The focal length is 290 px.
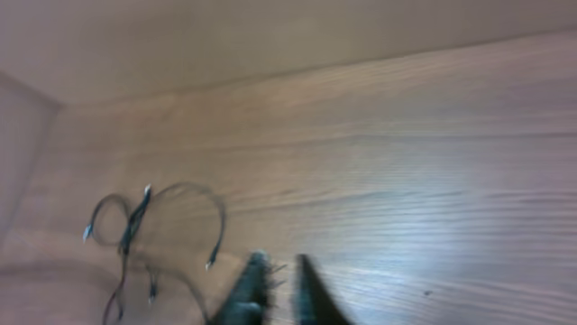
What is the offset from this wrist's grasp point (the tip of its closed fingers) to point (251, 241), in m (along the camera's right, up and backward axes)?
(-0.060, -0.108, -0.427)

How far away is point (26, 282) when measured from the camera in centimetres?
70.8

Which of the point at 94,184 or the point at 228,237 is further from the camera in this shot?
the point at 94,184

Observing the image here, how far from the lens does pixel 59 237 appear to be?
0.718 m

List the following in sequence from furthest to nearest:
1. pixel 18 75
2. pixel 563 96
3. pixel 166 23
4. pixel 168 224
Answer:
pixel 18 75
pixel 168 224
pixel 166 23
pixel 563 96

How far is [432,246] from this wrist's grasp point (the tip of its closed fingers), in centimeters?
39.1

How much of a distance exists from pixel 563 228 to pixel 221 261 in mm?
505

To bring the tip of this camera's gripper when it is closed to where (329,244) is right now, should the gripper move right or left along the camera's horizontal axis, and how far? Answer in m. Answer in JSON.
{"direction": "right", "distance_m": 0.070}

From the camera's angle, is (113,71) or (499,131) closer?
(499,131)

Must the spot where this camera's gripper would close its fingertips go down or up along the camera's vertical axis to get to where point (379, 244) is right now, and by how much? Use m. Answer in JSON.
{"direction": "down", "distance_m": 0.091}

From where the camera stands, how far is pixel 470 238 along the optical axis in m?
0.400

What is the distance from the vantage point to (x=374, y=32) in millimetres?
497

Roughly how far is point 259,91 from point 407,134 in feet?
1.050

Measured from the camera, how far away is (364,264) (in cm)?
43.9

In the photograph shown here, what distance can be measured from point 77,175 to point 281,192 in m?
0.605

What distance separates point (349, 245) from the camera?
0.457m

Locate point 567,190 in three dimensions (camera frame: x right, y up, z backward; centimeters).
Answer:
(36.7, -3.9, -37.8)

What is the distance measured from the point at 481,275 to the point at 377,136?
9.77 inches

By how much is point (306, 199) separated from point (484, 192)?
0.875ft

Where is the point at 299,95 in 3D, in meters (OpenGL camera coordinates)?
(0.028, 0.133, -0.592)

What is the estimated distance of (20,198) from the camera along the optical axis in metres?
0.844

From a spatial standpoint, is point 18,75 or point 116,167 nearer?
point 116,167

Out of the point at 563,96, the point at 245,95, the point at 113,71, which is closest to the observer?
the point at 563,96

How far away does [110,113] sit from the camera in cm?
81.8

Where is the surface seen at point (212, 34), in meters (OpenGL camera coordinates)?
(-0.138, 0.236, -0.546)

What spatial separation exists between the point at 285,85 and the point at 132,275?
19.86 inches

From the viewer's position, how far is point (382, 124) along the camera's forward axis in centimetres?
50.5
